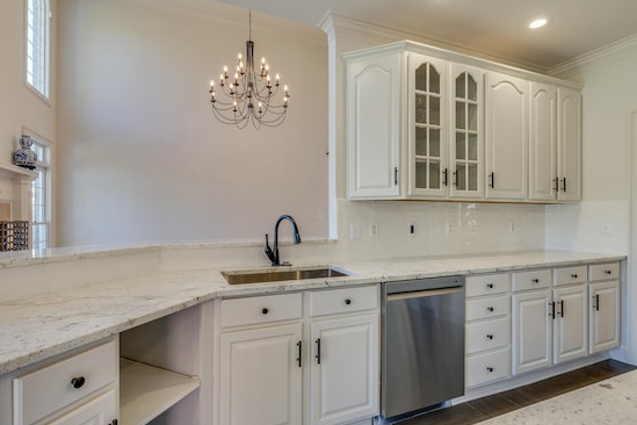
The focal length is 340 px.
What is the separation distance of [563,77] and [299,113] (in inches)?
128

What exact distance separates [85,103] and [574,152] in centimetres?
543

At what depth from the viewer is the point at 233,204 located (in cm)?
478

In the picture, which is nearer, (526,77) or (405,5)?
(405,5)

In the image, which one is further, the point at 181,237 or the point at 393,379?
the point at 181,237

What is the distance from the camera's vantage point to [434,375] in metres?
2.06

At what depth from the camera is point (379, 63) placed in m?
2.42

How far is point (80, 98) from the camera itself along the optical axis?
13.7 ft

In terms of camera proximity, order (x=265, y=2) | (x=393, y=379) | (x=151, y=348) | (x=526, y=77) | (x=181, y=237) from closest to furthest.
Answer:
1. (x=151, y=348)
2. (x=393, y=379)
3. (x=265, y=2)
4. (x=526, y=77)
5. (x=181, y=237)

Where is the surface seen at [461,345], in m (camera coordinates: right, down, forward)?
(0.90, 0.84, 2.16)

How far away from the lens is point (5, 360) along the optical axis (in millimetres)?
746

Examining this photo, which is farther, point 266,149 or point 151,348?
point 266,149

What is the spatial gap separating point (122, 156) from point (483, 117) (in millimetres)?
4103

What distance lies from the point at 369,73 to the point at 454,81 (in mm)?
638

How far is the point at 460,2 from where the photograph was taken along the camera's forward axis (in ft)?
7.83

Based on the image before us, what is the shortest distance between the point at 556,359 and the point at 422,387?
127 cm

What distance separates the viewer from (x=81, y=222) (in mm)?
4106

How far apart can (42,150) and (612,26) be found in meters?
5.84

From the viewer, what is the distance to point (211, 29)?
4.67 metres

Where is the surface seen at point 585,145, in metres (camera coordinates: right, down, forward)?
(2.42, -0.60, 3.20)

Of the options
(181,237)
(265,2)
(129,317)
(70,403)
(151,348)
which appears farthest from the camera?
(181,237)

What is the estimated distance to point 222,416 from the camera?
60.6 inches

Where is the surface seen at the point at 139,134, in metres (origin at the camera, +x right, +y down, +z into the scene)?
(-2.33, -1.02, 4.32)
